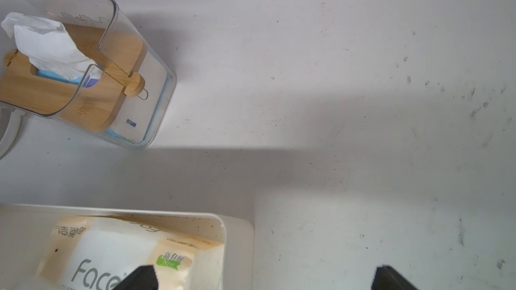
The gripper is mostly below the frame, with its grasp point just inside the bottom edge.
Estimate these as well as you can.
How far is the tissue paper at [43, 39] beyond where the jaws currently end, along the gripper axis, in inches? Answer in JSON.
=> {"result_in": 6.2}
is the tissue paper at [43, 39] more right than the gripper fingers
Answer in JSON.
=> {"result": false}
